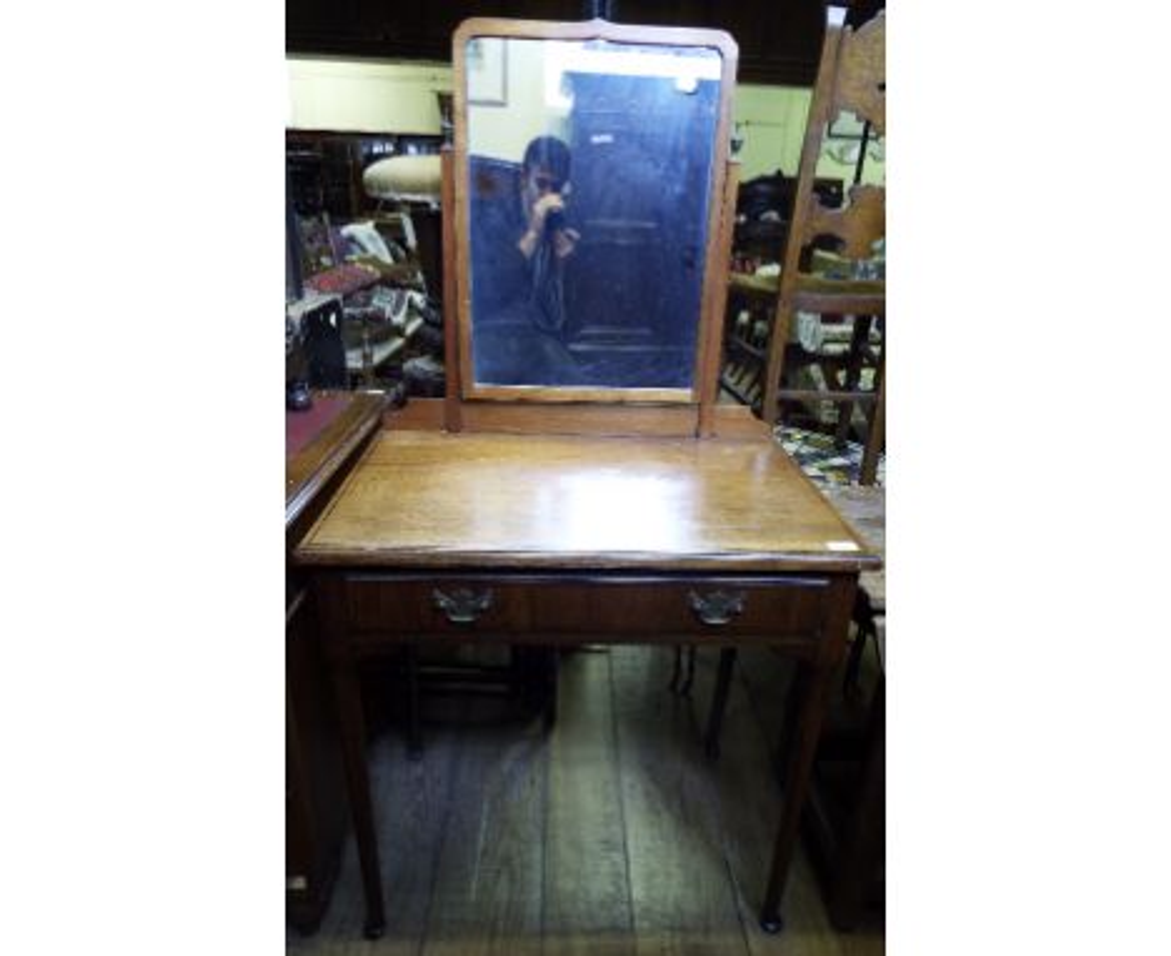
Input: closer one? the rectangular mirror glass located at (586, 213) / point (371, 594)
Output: point (371, 594)
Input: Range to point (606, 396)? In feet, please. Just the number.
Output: 4.6
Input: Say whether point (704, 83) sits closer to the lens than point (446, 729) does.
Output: yes
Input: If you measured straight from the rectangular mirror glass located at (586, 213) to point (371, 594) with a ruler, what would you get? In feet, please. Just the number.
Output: 2.3
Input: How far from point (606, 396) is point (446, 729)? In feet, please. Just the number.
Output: 2.8
